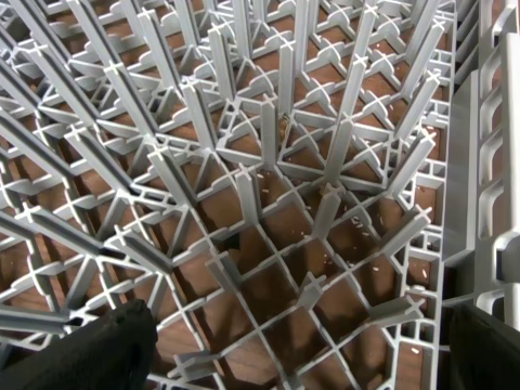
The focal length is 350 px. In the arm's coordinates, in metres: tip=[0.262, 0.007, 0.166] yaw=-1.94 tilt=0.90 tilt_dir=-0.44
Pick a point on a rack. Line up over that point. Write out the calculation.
Rack: at (365, 221)
Spot straight below the gripper: (280, 345)
Offset right in the image ≈ 0.064 m
Offset up in the image ≈ 0.091 m
Image right, in the arm's axes = (cos(yaw), sin(yaw)) = (cos(-1.94), sin(-1.94)) = (-0.361, -0.933)
Image up, in the arm's axes = (-sin(yaw), cos(yaw)) = (0.933, -0.361)
Move = offset right × image right + offset up × image up = 0.064 × (-0.361, -0.933) + 0.091 × (0.933, -0.361) = (0.062, -0.093) m
New position = tip + move = (0.262, 0.007) + (0.062, -0.093) = (0.324, -0.086) m
Length of the move = √(0.062² + (-0.093)²) = 0.112 m
Lined up to begin with (within 0.02 m)? 0.112 ≥ 0.02, so no
